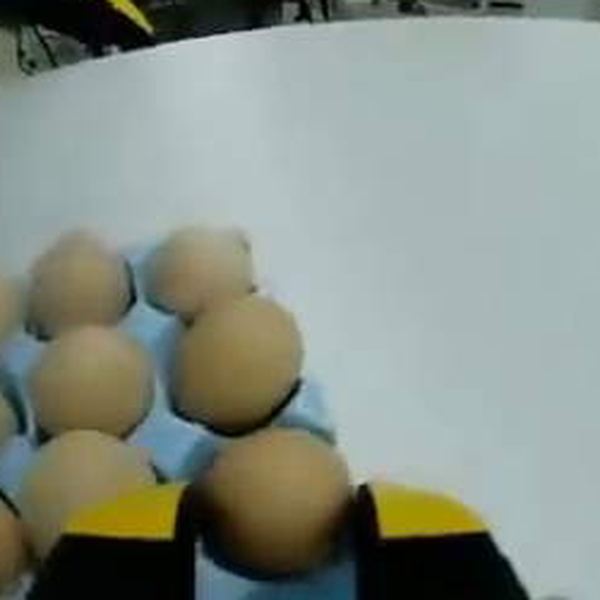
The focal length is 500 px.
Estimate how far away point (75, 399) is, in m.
0.129
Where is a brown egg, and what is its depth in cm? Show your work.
Position in the image: (236, 368)
Edge pixels: (174, 364), (301, 364)
Size in the image = 301 − 174 = 127 px
Real size ≈ 3.9 cm
Depth = focal length × real size ÷ size in the image = 500 × 3.9 ÷ 127 = 15.4 cm
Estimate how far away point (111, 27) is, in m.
0.186
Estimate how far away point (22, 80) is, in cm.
48.1
